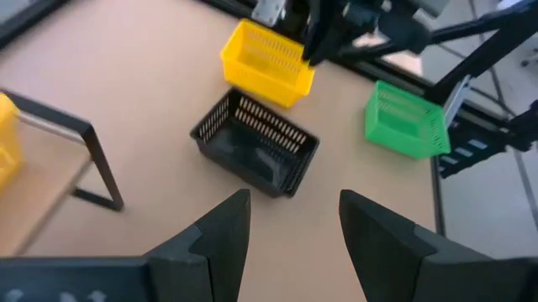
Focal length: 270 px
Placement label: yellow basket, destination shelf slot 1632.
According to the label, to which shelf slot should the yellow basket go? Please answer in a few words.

Shelf slot 1632

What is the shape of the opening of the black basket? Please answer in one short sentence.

The opening of the black basket is rectangular.

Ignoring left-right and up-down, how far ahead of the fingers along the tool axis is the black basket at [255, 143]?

approx. 32 centimeters

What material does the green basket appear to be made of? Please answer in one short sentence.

The green basket appears to be made of plastic.

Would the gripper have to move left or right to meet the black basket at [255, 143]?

left

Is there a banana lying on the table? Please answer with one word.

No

